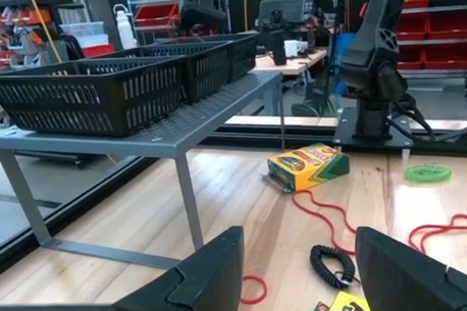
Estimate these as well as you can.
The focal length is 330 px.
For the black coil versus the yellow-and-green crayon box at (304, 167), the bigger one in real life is the yellow-and-green crayon box.
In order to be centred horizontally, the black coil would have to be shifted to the left.
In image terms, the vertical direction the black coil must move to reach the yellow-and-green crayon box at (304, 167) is up.
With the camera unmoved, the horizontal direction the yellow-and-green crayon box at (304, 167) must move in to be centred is left.
